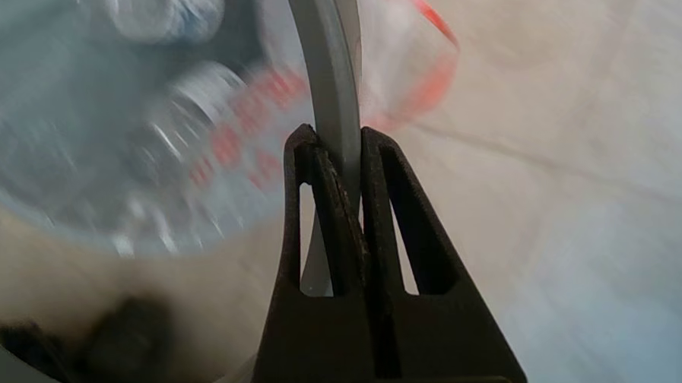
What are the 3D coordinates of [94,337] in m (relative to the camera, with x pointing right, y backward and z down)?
(-0.251, -0.486, 0.148)

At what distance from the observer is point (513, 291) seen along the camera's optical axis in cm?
58.0

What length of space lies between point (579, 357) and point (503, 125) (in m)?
0.30

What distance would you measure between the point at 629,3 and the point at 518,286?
1.048 feet

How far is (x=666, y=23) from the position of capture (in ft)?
1.62

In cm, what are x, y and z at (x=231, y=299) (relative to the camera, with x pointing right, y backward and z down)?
(-13.4, -58.9, 13.0)

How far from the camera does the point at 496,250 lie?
1.855 feet

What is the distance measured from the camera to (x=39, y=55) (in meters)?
0.27

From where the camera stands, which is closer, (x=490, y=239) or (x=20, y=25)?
(x=20, y=25)

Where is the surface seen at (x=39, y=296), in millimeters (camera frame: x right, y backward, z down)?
(-374, -585, 131)

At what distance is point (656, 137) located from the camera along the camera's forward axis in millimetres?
527

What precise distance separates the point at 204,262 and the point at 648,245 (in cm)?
50.3

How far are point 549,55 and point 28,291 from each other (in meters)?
0.66

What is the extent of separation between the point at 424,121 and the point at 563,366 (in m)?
0.34

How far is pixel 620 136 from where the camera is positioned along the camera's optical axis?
1.728 feet

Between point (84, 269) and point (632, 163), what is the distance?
63.4cm

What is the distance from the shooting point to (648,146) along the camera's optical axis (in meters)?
0.53

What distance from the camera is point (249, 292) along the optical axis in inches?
23.04

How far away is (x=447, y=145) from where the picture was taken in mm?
531

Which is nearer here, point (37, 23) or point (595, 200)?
point (37, 23)

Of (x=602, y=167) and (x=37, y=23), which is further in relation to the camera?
(x=602, y=167)
